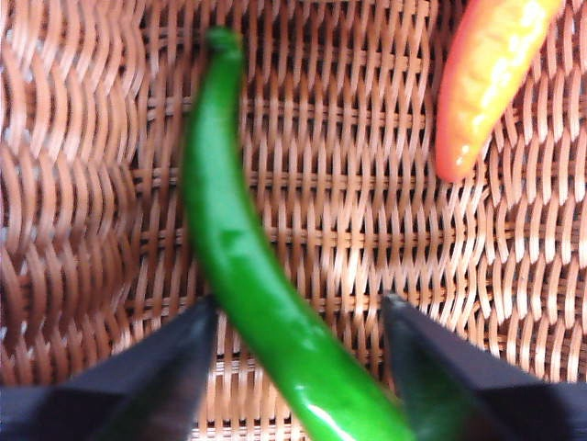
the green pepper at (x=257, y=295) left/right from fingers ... left: 1.2 centimeters
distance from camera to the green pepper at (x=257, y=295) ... 12.0 centimeters
